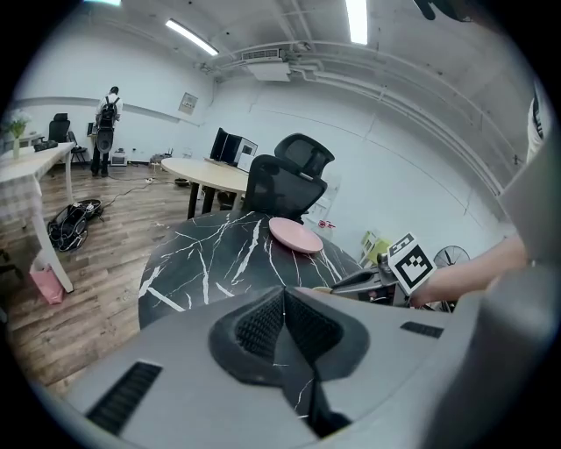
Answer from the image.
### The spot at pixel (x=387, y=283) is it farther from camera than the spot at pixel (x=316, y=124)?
no

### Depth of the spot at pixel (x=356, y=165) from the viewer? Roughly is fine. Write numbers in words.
one hundred ninety-four centimetres

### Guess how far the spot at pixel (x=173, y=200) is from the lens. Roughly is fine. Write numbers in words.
one hundred seventy-three centimetres

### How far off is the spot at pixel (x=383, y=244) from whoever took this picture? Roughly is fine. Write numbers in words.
one hundred forty-six centimetres

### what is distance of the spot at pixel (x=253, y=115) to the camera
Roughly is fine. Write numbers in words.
two hundred forty-six centimetres

